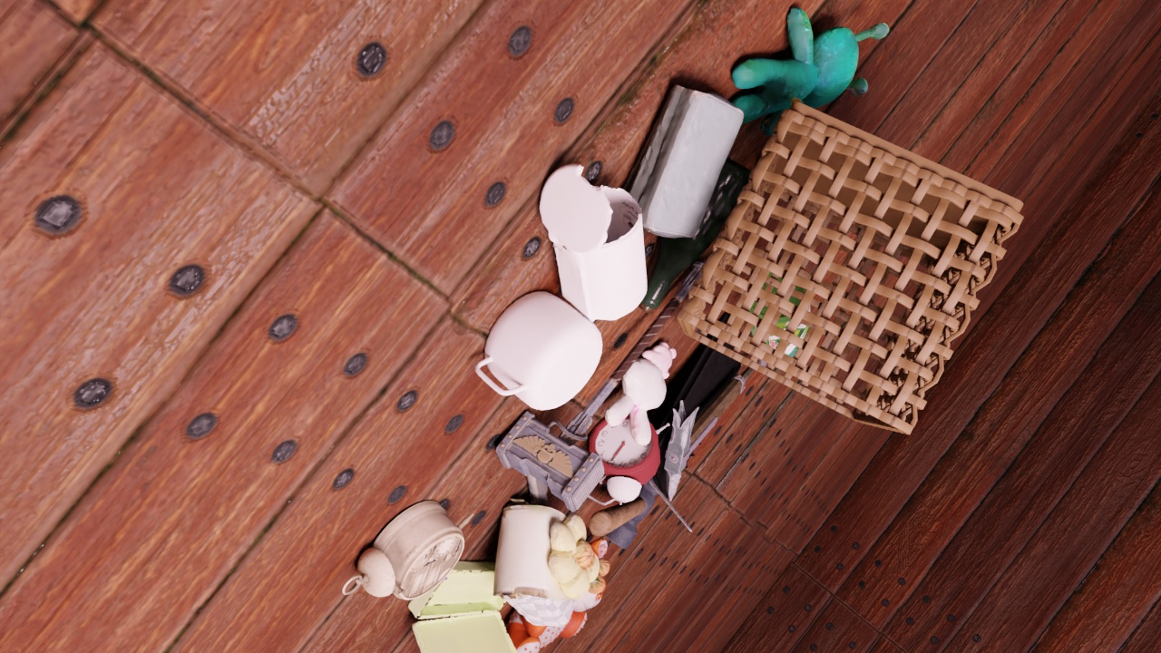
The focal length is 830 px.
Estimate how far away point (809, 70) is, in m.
0.79
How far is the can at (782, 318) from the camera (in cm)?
114.1
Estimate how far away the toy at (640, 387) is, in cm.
97.8
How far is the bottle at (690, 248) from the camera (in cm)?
83.9
